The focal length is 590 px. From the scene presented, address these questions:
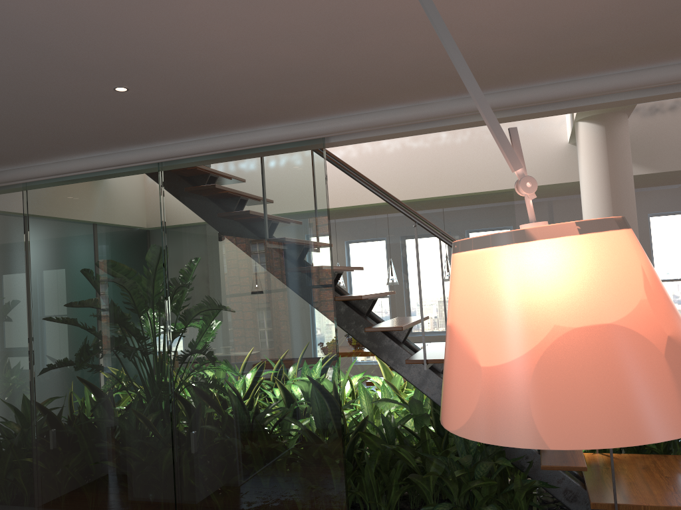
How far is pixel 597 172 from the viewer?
384 centimetres

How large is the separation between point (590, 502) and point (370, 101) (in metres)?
2.02

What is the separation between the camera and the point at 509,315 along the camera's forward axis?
68 cm

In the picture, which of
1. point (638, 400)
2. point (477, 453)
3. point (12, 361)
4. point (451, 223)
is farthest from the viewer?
point (451, 223)

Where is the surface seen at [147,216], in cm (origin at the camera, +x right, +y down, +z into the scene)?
(-102, -20, 311)

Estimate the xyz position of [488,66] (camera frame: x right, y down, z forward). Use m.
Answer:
(0.55, -0.70, 2.18)

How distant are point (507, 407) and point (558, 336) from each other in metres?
0.10

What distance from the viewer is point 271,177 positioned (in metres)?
2.89

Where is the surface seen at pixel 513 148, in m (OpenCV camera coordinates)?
(0.23, -0.14, 0.79)

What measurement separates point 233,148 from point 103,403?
154 centimetres

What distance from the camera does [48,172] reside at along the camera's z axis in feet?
10.5

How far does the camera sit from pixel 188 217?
3032 mm

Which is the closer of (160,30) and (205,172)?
(160,30)

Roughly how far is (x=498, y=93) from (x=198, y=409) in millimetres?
2071

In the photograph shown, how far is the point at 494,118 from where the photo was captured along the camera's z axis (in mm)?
784

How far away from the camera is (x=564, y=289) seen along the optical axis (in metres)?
0.66

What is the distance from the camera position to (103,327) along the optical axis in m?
3.18

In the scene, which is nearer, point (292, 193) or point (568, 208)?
point (292, 193)

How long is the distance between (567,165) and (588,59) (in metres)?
2.63

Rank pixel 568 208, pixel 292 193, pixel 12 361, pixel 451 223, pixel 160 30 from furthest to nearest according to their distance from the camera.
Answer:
pixel 568 208 → pixel 451 223 → pixel 12 361 → pixel 292 193 → pixel 160 30

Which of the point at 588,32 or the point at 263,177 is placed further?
the point at 263,177

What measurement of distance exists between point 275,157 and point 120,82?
0.93m

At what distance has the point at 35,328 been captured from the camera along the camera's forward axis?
10.9ft
